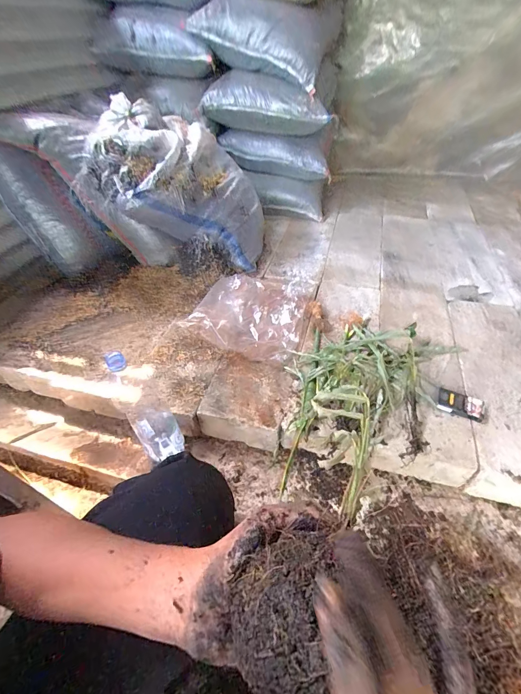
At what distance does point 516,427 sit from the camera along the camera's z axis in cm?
70.1

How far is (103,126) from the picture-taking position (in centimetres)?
92.8

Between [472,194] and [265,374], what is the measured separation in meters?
1.56

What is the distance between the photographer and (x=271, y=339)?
3.014 feet

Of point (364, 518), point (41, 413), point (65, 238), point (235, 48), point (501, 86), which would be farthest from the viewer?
point (501, 86)

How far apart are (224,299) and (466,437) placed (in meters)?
0.71

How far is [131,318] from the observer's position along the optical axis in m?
1.01

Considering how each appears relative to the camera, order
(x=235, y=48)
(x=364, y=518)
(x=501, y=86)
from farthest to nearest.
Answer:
1. (x=501, y=86)
2. (x=235, y=48)
3. (x=364, y=518)

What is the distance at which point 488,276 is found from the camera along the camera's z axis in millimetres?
1114

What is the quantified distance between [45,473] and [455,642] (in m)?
0.95

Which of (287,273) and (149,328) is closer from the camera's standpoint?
(149,328)

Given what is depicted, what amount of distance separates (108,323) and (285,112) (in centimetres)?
106.1

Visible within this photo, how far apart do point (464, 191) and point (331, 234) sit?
2.724 feet

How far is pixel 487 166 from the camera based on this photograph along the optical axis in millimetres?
1743

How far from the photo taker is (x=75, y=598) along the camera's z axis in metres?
0.25

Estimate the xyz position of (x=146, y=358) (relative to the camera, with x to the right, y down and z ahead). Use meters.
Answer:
(-0.309, 0.031, 0.879)

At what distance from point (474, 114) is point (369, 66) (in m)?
0.60

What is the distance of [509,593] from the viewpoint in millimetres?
584

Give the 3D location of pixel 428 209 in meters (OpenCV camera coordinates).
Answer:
(0.796, -0.648, 1.533)

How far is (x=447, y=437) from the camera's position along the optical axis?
0.70 m

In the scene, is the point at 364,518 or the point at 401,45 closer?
the point at 364,518

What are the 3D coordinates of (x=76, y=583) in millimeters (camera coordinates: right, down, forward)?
(-144, 186, 256)

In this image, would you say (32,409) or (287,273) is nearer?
(32,409)
